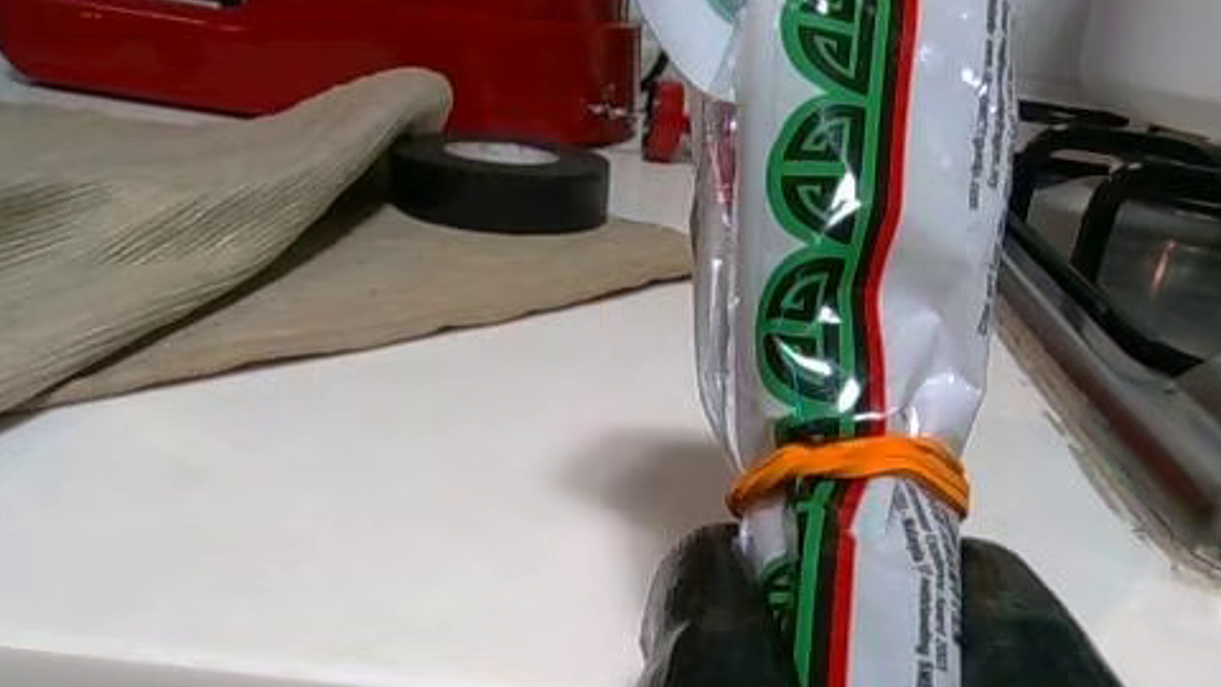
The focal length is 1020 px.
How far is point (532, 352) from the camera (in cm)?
22.9
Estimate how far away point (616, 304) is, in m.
0.270
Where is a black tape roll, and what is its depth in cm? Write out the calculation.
Position in the image: (489, 184)
Edge pixels: (393, 184), (609, 184)
Apparent size = 609 − 393 = 216 px
Real size ≈ 6.8 cm
Depth = focal length × real size / apparent size = 1020 × 6.8 / 216 = 32.1 cm
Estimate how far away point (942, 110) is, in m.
0.093
